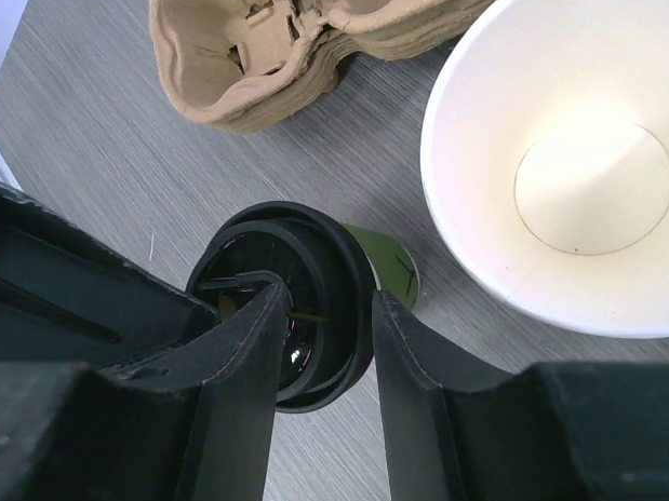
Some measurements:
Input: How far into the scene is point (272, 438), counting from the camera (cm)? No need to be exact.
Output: Roughly 32 cm from the viewpoint.
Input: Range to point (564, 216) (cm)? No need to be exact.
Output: Point (564, 216) sits about 19 cm away.
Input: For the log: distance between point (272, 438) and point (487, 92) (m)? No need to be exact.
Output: approx 0.29 m
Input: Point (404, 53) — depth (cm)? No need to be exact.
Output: 21 cm.
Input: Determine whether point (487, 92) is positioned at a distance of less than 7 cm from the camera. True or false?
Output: False.
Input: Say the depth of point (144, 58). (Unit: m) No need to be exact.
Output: About 0.37 m.
